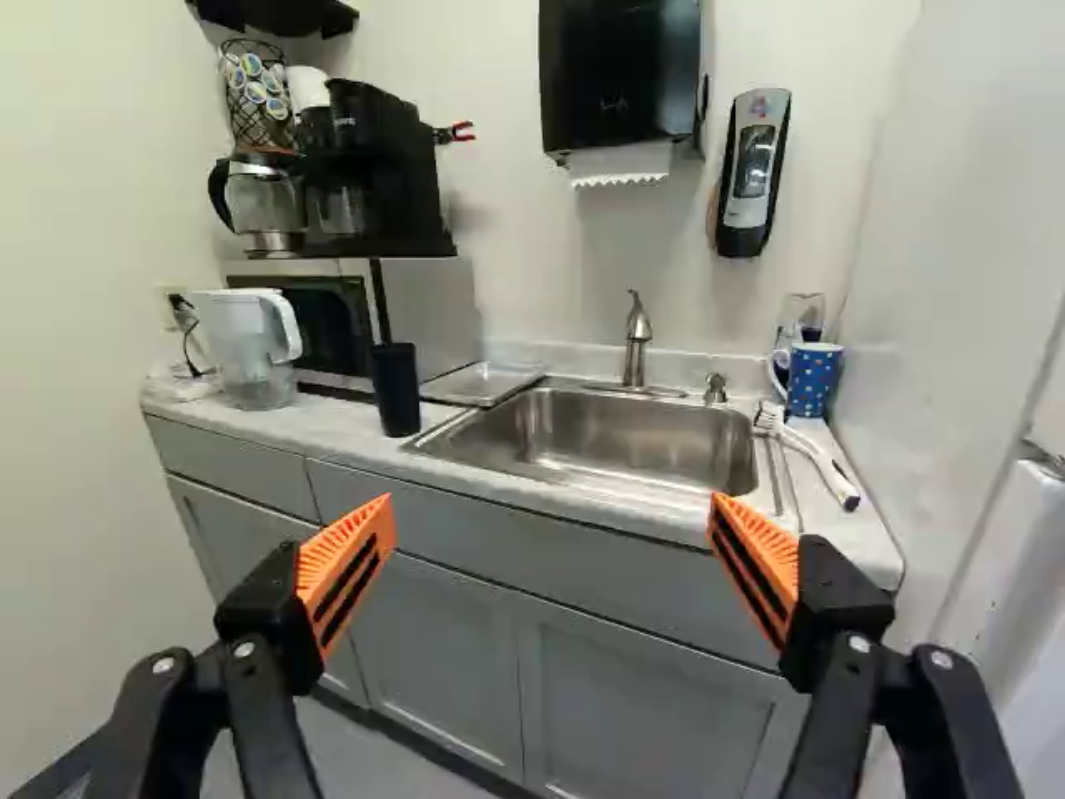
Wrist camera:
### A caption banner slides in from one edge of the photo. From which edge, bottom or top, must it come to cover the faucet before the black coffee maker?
Bottom

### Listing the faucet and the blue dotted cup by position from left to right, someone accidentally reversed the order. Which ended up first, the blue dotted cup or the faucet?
The blue dotted cup

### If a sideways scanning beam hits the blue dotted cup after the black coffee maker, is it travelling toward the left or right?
Right

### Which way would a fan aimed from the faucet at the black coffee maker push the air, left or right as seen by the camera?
Left

